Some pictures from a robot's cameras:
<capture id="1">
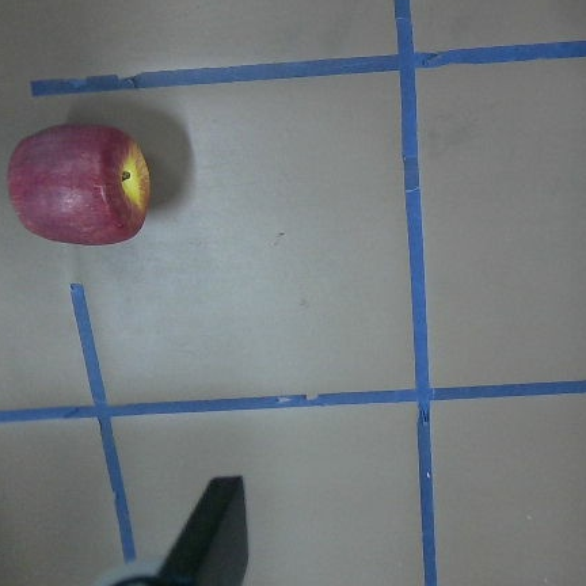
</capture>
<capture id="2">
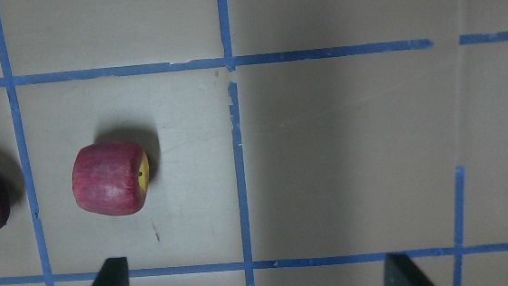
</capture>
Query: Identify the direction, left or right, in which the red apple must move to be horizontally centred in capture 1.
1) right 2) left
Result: 1)
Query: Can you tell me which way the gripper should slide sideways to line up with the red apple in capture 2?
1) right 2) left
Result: 2)
